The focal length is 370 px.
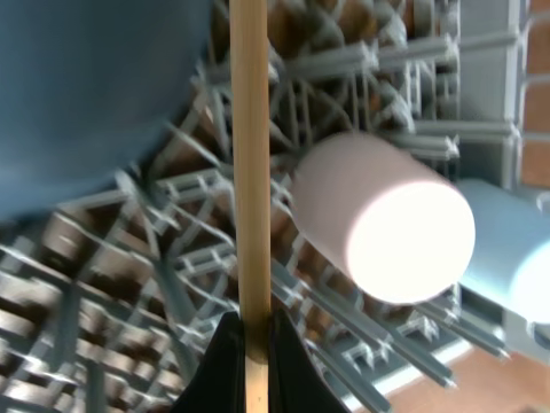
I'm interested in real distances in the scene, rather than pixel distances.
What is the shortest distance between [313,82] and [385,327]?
0.662 ft

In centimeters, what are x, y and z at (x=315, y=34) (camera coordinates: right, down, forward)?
(2.6, -11.2, 24.3)

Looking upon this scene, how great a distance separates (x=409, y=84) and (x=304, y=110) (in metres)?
0.087

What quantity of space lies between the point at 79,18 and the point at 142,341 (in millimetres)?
201

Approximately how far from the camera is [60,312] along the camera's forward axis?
18.8 centimetres

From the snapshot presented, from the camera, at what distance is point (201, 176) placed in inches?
8.98

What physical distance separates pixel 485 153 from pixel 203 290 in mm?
236

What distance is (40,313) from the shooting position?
0.704 feet

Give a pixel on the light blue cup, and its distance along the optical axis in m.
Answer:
(525, 258), 0.212 m

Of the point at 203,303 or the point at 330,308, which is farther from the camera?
the point at 330,308

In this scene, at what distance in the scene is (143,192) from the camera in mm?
214

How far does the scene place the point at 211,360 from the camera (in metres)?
0.064

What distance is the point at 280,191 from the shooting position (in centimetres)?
24.8

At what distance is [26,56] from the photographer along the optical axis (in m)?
0.109

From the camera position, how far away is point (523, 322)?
0.942 feet

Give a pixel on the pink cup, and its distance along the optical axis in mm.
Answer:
(387, 231), 154 mm

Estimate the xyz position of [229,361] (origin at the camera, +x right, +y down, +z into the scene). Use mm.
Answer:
(-8, 27, 63)

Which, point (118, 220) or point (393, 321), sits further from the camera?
point (393, 321)

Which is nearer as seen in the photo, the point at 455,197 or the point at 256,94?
the point at 256,94
